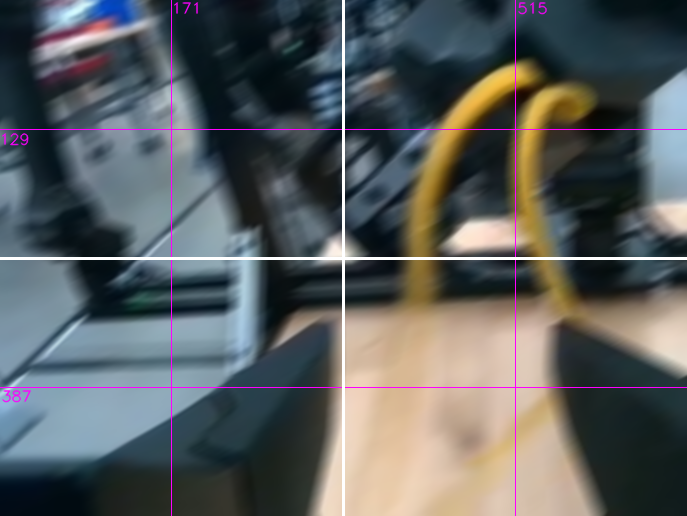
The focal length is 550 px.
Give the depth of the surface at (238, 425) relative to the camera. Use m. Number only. 0.07
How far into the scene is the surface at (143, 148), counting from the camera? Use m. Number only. 4.96
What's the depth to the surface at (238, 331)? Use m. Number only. 0.60
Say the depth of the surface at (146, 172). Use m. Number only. 4.39
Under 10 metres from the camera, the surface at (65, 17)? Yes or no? Yes
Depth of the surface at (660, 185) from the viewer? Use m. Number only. 2.48
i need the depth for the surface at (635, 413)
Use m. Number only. 0.07
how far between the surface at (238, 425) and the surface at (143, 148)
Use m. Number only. 5.27
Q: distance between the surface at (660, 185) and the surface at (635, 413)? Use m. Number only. 2.84
